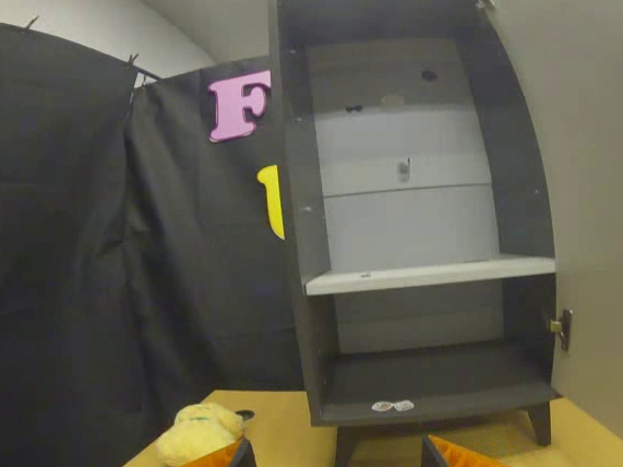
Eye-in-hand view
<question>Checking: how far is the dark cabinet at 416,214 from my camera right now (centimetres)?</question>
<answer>Looks like 27.7 centimeters.</answer>
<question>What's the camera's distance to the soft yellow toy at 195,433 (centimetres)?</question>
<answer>I'd estimate 17.3 centimeters.</answer>
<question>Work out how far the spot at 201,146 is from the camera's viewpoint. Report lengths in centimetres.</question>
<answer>Estimated at 47.9 centimeters.</answer>
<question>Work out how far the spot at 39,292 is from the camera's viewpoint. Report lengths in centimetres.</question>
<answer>Its depth is about 31.1 centimeters.</answer>
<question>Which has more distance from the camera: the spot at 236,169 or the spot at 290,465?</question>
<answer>The spot at 236,169 is deeper.</answer>
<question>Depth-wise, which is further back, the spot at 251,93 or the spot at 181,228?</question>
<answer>The spot at 251,93, by depth.</answer>
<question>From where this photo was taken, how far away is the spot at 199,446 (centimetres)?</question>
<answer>Close to 16.6 centimeters.</answer>
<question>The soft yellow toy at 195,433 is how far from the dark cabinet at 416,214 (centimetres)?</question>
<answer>Best guess: 24.0 centimeters.</answer>
